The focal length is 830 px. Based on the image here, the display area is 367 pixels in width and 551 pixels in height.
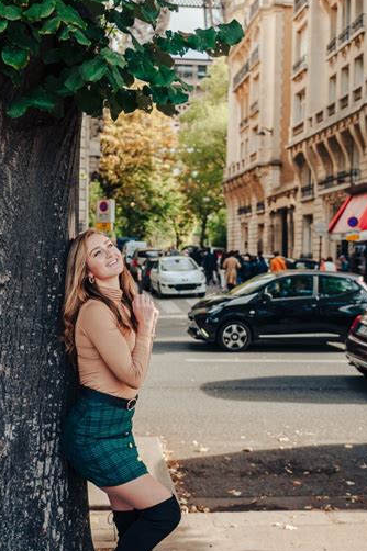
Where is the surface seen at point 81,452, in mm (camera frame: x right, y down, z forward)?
(-407, 711, 3307)

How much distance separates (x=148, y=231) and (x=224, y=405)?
5181cm

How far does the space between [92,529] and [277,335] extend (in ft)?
33.4

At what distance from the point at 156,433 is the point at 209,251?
36426mm

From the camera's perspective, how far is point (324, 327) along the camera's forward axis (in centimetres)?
1492

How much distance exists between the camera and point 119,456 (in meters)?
3.28

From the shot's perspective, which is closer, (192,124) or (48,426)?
(48,426)

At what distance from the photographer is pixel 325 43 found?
132ft

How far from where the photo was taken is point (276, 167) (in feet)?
177

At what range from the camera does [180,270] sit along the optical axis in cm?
3119

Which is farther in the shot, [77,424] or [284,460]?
[284,460]

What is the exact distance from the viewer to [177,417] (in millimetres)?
9142

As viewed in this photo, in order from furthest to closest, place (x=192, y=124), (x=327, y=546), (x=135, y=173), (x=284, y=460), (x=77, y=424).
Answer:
(x=192, y=124) > (x=135, y=173) > (x=284, y=460) > (x=327, y=546) > (x=77, y=424)

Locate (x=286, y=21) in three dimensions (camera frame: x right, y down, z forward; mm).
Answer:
(6468, -16021, 53019)

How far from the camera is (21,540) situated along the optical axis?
3.37 m

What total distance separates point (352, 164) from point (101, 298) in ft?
111

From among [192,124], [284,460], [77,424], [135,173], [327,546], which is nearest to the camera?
[77,424]

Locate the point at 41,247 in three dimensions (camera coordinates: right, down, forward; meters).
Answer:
(-0.58, -0.11, 3.41)

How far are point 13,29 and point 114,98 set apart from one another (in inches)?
21.1

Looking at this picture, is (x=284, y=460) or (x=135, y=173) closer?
(x=284, y=460)

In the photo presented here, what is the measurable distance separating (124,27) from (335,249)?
116 feet

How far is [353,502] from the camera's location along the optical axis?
20.0 feet

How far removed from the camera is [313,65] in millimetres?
41361
